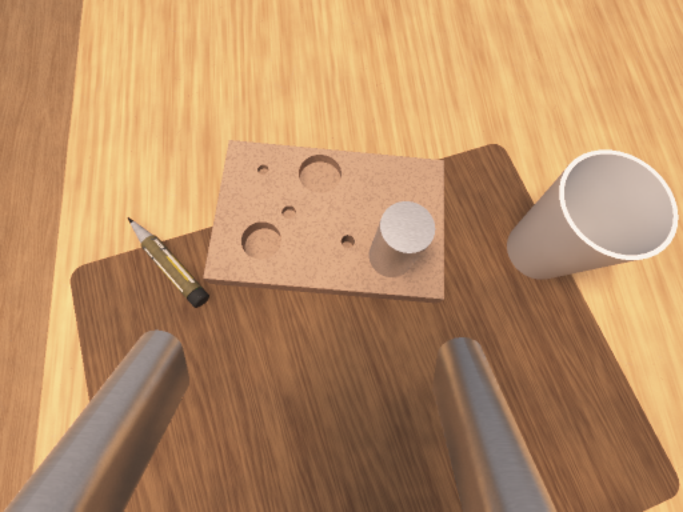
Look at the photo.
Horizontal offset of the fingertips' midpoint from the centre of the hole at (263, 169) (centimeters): 17 centimetres
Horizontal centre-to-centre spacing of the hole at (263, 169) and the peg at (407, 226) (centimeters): 13 centimetres
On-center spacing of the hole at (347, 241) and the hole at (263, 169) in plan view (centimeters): 10 centimetres
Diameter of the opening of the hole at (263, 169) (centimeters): 1 centimetre
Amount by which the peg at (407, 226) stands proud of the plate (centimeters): 6 centimetres
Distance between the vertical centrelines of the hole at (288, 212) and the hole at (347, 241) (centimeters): 5 centimetres
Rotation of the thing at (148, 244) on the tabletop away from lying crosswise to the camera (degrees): 46°
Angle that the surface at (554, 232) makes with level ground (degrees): 83°
